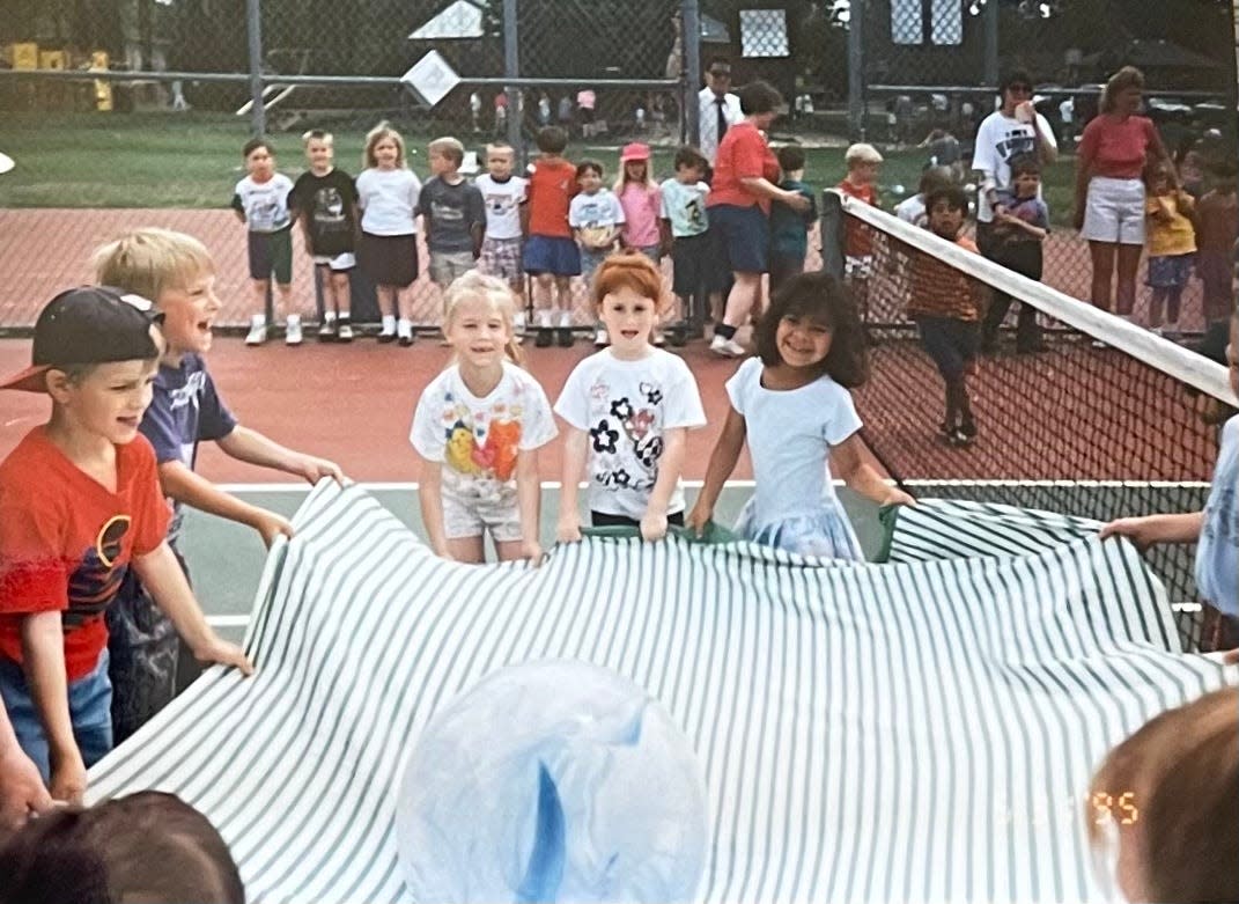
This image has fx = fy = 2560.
Tell me how wide the blue and white ball near x=553, y=793 is. A rough figure will do.

0.5 metres.

Find the distance between the blue and white ball near x=553, y=793 and the camera. A rough figure will do.

4.1 metres.

